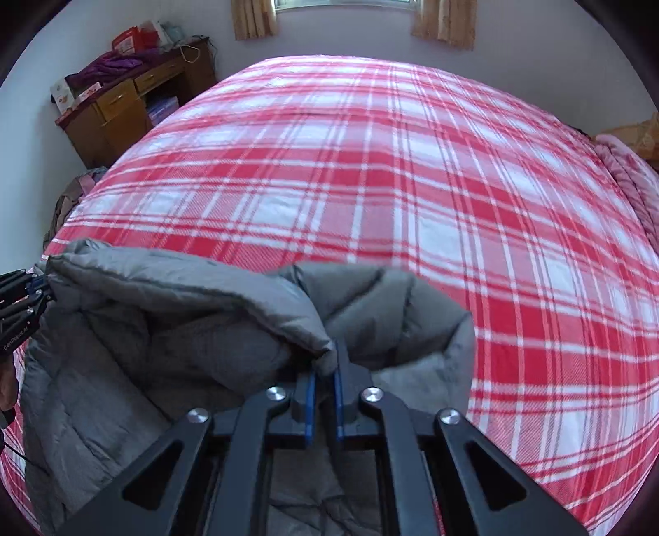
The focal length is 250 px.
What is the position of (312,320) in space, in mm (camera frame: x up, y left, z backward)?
(-16, 4, -105)

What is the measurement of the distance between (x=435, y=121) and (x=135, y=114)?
1422 mm

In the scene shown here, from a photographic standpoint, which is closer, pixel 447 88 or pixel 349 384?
pixel 349 384

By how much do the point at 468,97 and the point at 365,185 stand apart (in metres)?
0.558

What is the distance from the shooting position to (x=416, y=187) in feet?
0.800

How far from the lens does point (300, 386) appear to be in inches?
3.25

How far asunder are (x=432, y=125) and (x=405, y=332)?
0.360m

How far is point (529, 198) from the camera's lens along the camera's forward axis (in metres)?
0.241

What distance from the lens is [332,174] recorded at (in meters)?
0.261

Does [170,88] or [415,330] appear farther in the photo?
[170,88]

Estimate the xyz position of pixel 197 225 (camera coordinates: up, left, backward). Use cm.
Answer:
(5.9, 13.0, -23.7)

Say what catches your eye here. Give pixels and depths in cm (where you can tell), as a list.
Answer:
- bare plaid sheet (370, 173): 25.7 cm
- cabinet (124, 107)

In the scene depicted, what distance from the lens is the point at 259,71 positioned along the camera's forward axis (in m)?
0.596

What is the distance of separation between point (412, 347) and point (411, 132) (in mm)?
317

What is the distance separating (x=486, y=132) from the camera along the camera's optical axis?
0.337m

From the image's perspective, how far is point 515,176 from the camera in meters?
0.266

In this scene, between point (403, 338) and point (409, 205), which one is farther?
point (409, 205)

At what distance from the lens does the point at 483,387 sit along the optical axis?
146 mm
